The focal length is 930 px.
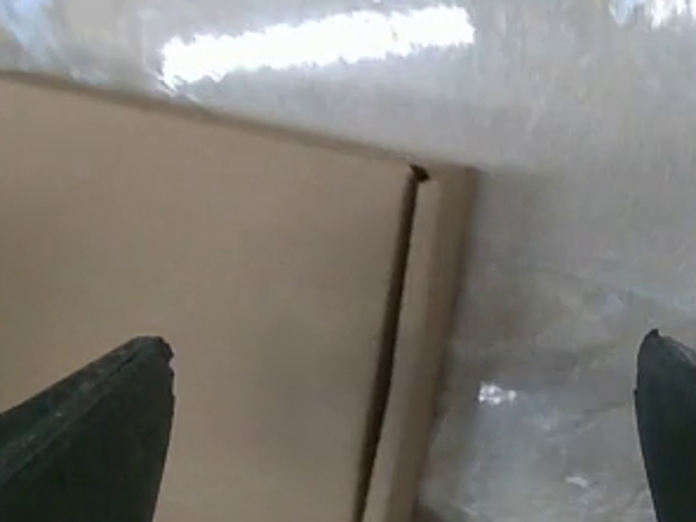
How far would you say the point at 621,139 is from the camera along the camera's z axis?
17.7 cm

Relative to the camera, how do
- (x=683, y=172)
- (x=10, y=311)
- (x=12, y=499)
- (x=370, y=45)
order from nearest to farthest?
(x=12, y=499) < (x=683, y=172) < (x=370, y=45) < (x=10, y=311)

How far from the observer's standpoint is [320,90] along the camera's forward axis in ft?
0.669

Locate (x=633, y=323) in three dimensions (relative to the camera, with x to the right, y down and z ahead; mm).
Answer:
(57, 12, 182)

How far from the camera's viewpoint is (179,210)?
0.639 ft

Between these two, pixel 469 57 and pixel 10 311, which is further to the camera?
pixel 10 311

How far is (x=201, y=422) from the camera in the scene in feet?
0.653

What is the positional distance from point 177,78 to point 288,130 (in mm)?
32

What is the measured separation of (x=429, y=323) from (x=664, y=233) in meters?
0.049

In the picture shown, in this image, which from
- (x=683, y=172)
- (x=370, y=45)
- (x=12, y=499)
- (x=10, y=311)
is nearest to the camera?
(x=12, y=499)

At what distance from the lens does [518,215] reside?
7.43 inches

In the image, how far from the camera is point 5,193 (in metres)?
0.214

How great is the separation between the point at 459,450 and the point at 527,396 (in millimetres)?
20

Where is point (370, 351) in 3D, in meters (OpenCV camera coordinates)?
(0.004, 0.017, 0.179)

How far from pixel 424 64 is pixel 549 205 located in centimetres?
3.9

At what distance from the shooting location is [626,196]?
17.9 centimetres

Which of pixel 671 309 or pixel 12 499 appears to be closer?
pixel 12 499

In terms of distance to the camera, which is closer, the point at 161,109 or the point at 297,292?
the point at 297,292

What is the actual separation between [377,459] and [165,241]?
63mm

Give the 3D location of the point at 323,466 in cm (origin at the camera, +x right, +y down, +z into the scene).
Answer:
(-0.5, 4.1, 18.7)

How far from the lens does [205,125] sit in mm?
190

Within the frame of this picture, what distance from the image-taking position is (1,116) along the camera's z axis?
212 mm

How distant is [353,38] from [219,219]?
0.160ft
